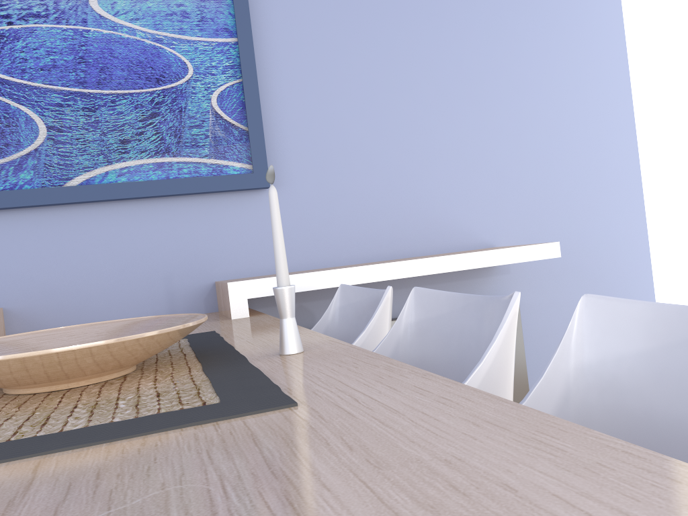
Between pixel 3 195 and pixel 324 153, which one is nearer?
pixel 3 195

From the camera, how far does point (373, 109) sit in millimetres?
2622

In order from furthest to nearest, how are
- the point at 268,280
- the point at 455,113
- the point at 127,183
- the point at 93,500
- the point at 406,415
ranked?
the point at 455,113, the point at 127,183, the point at 268,280, the point at 406,415, the point at 93,500

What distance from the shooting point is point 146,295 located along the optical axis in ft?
7.61

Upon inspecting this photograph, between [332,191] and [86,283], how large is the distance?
3.43 ft

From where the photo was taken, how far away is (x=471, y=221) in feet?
9.01

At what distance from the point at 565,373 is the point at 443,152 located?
2.00 metres

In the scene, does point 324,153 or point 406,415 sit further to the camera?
point 324,153

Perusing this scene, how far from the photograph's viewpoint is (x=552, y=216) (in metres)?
2.88

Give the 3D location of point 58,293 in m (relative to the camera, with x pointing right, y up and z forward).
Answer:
(-1.07, -0.13, 2.23)

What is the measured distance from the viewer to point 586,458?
1.42 ft

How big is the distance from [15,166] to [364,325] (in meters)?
1.38

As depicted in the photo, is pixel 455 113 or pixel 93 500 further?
pixel 455 113

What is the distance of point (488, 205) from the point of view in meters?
2.78

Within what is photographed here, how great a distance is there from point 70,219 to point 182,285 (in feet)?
1.57

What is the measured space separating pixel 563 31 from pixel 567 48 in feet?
0.28

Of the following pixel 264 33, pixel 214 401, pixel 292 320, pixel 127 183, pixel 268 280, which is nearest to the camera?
pixel 214 401

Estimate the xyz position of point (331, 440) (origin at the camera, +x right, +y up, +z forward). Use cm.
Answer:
(-1, -17, 55)

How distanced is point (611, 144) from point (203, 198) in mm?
2025

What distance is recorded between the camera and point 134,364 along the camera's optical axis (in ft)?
3.39

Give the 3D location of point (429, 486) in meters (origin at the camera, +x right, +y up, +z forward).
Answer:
(0.06, -0.16, 0.42)

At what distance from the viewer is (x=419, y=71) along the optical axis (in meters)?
2.69

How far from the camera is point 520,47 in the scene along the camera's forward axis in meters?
2.85
